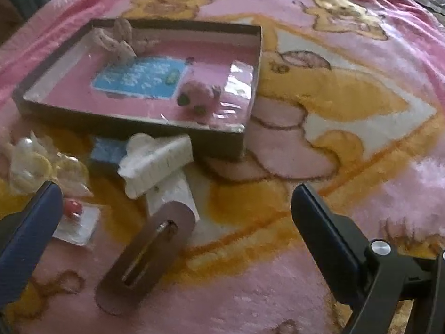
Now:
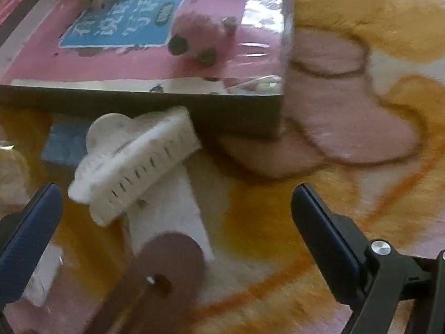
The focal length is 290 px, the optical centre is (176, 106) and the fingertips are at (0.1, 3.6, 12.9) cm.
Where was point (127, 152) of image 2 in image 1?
[155, 154]
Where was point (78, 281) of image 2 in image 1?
[109, 234]
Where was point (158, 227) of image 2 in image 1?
[167, 200]
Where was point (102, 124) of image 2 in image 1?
[136, 139]
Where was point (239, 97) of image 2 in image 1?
[221, 132]
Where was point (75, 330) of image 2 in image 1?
[105, 266]
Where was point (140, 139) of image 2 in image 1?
[162, 149]
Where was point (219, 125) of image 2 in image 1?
[205, 149]
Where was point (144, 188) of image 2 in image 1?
[160, 179]
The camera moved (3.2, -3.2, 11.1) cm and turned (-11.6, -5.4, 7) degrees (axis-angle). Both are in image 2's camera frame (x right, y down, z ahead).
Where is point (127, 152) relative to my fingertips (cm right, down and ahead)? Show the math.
Match in image 1: (155, 154)
Lens distortion: small
Corrected for the turn = (155, 154) rotated by (11.6, 5.4, -7) degrees = (185, 95)
Parallax in x = 185 - 127 = 58 px
Pixels from centre = 185 - 176 = 9 px
Depth = (focal length × move right - pixels from centre × move ahead) / parallax = (290 × 3.2 - 9 × 11.1) / 58 = (928 - 99.9) / 58 = 828.1 / 58 = 14.3 cm
Right of the camera = (x - centre x) × depth / focal length = (127 - 176) × 14.3 / 290 = -2.4 cm
Down from the camera = (y - centre y) × depth / focal length = (152 - 106) × 14.3 / 290 = 2.3 cm
From the fingertips = (right, down, depth) - fingertips = (-2.4, 2.3, 14.3) - (0.1, 3.6, 12.9) = (-2.5, -1.3, 1.4) cm
If I closed now, would that point be between the fingertips? no
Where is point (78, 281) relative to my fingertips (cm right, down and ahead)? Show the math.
Match in image 1: (109, 234)
Lens distortion: too large to triangulate
Depth ≈ 13.3 cm
Right of the camera ≈ -5.4 cm
Down from the camera ≈ 9.7 cm
From the fingertips = (right, down, depth) - fingertips = (-5.4, 9.7, 13.3) - (0.1, 3.6, 12.9) = (-5.5, 6.1, 0.4) cm
If I closed now, would that point be between the fingertips? no
